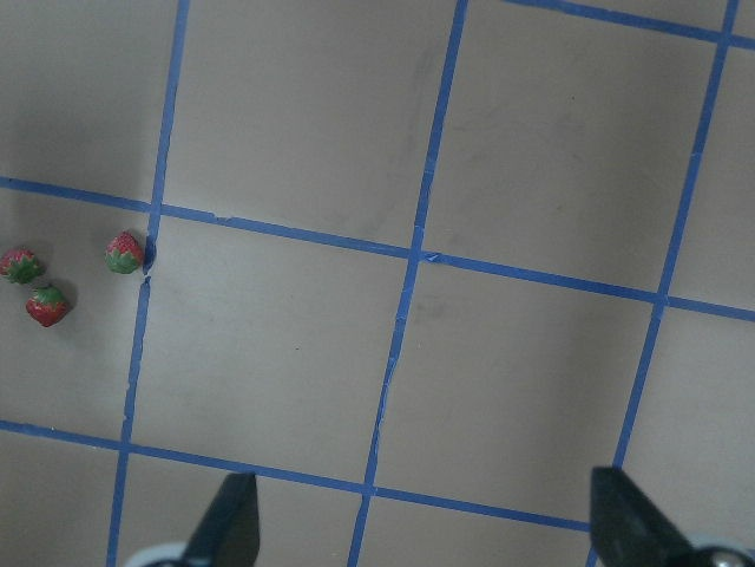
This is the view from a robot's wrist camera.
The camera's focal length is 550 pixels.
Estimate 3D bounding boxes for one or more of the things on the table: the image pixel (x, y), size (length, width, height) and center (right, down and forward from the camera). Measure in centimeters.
red strawberry: [123, 255]; [3.2, 3.0, 3.0]; [-22.7, -2.7, 50.0] cm
red strawberry: [47, 306]; [3.2, 2.9, 2.8]; [-30.2, 2.0, 50.8] cm

